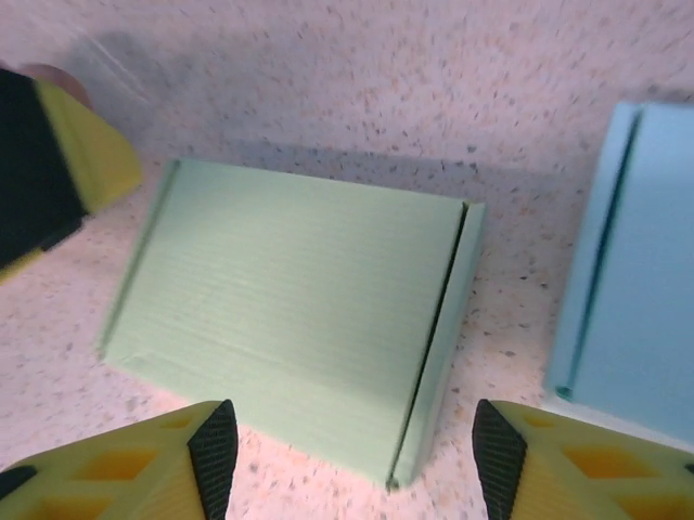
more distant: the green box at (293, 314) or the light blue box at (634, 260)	the green box
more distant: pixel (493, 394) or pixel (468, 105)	pixel (468, 105)
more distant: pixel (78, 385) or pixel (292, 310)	pixel (78, 385)
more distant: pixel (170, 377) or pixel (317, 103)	pixel (317, 103)
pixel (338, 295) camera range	161 millimetres
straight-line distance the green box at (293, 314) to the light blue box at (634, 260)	117 millimetres
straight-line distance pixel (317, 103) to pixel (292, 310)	133 millimetres
